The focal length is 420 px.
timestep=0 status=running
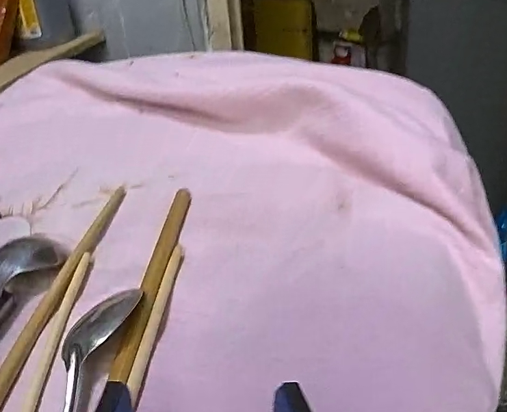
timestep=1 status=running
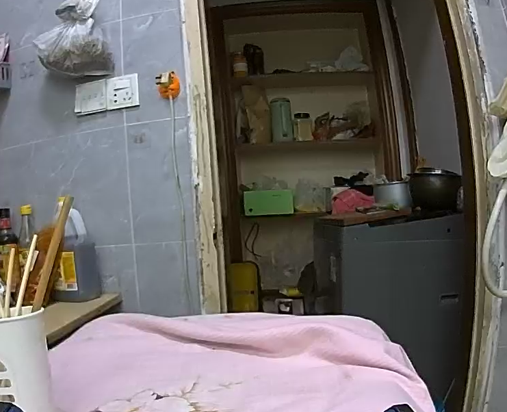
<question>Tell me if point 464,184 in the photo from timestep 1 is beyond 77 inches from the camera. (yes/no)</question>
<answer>no</answer>
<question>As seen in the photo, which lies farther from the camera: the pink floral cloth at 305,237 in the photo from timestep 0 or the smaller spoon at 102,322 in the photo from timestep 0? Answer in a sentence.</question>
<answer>My answer is the pink floral cloth.</answer>
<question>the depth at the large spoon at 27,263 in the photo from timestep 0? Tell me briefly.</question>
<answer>Looks like 7.4 inches.</answer>
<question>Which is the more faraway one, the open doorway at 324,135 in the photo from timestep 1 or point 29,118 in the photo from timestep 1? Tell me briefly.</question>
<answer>the open doorway at 324,135 in the photo from timestep 1</answer>
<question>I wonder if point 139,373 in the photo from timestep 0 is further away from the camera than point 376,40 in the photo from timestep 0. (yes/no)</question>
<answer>no</answer>
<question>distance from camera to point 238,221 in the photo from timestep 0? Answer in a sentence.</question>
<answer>The camera is 8.6 inches from point 238,221 in the photo from timestep 0.</answer>
